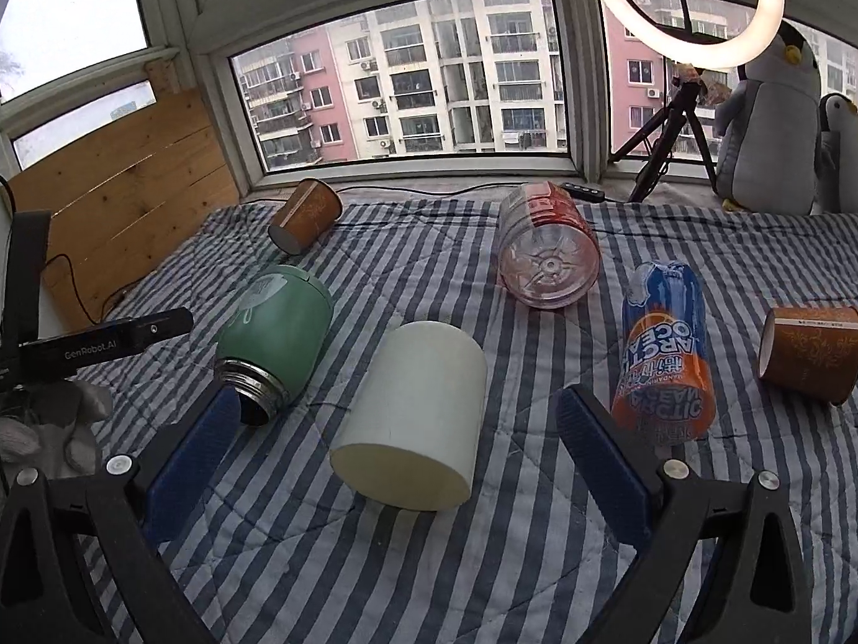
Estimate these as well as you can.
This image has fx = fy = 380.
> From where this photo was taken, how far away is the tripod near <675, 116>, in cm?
35.2 centimeters, roughly.
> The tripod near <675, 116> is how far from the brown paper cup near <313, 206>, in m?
About 0.479 meters.
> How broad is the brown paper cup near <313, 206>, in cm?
Maybe 6.2 centimeters.
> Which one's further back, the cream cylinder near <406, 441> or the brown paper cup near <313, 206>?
The brown paper cup.
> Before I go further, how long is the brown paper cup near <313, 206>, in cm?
It's about 10.1 centimeters long.
